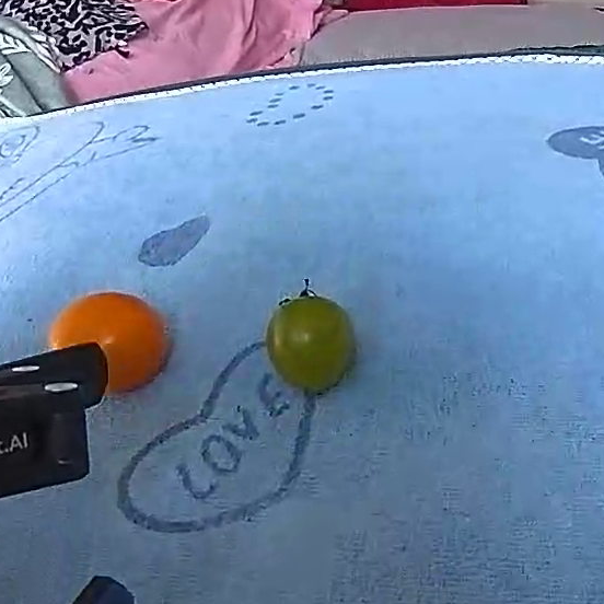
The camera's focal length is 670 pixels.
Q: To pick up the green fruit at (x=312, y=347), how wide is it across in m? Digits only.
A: 0.029
